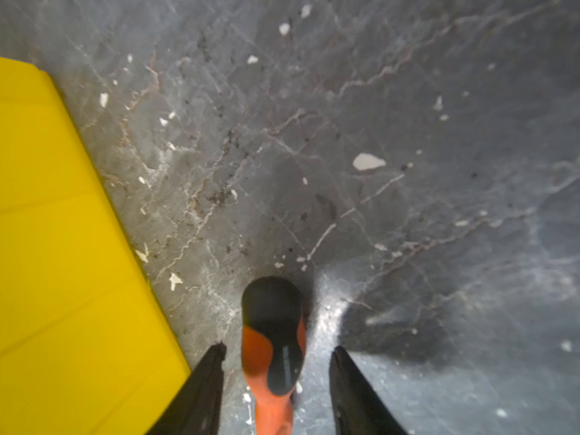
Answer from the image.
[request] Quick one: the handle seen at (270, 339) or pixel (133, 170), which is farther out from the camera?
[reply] pixel (133, 170)
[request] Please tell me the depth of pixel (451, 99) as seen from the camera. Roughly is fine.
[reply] approximately 7 cm
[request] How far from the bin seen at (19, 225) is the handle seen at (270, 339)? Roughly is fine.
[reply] approximately 11 cm
